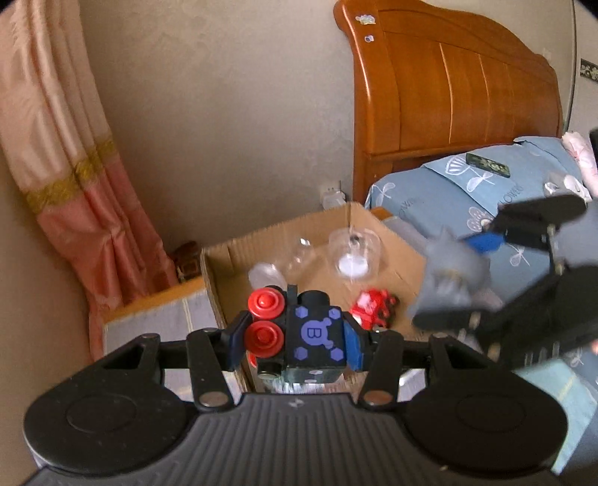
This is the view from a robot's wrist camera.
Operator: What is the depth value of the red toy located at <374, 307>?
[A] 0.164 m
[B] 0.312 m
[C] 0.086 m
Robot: [B] 0.312 m
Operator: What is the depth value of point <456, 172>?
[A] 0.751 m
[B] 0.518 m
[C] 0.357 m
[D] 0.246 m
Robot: [A] 0.751 m
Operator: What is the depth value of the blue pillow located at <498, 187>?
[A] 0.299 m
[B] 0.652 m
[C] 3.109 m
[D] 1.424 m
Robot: [B] 0.652 m
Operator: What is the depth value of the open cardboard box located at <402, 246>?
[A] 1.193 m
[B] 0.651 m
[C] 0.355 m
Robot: [C] 0.355 m
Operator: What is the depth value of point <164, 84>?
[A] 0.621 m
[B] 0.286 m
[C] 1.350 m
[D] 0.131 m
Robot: [A] 0.621 m
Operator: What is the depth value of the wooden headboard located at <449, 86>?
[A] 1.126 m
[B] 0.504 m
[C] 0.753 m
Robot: [C] 0.753 m
